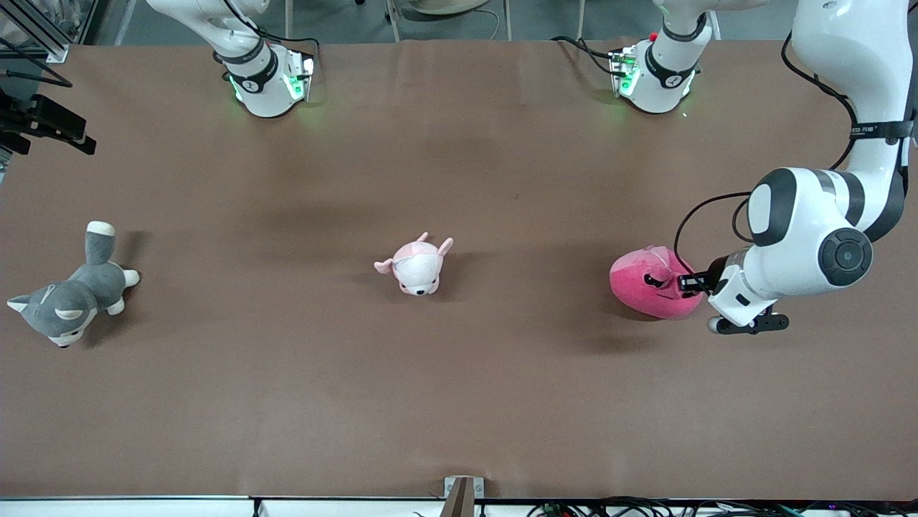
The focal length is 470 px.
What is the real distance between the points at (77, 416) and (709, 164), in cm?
159.5
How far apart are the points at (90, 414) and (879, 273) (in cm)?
180.6
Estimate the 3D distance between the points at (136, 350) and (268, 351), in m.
0.30
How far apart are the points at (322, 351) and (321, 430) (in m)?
0.17
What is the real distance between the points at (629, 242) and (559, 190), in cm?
21.4
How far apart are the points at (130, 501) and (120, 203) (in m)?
0.71
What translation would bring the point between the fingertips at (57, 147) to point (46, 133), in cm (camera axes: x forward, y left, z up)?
-6.3, -4.0, 0.2
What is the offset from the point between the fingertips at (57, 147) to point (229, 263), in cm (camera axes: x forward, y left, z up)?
51.0, 1.6, -16.2
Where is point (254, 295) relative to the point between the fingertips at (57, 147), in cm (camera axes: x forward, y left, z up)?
48.1, -5.6, -23.6
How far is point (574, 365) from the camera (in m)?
1.04
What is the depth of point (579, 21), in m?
2.33
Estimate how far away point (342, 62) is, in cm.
135.3
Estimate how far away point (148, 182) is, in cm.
123.1
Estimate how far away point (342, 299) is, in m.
1.11
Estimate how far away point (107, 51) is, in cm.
138.0
